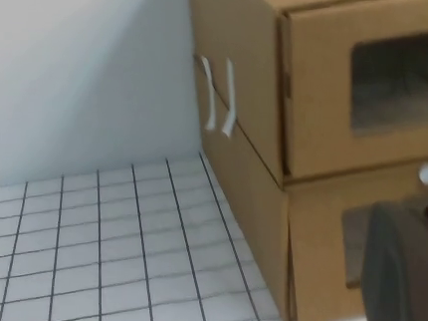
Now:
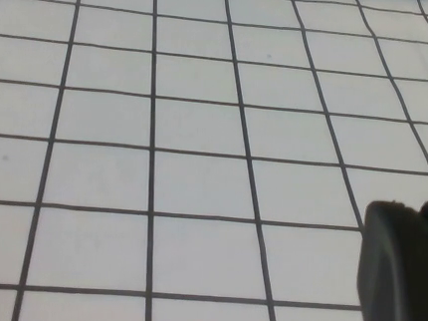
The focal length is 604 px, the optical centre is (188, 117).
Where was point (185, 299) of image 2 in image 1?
out of view
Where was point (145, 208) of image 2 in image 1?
out of view
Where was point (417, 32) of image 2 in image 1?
out of view
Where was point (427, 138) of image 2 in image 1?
out of view
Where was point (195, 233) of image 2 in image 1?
out of view
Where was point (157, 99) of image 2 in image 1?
out of view
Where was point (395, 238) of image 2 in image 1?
on the gripper
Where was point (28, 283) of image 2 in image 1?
out of view
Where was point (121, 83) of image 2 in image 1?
out of view
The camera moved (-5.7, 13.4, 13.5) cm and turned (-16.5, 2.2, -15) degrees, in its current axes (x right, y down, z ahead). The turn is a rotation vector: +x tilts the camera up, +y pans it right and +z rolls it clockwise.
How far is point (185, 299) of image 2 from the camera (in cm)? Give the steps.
Match in image 1: out of view, so can't triangulate
Depth ≈ 23.1 cm
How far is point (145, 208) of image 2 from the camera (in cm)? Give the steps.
Match in image 1: out of view, so can't triangulate
Depth ≈ 26.0 cm
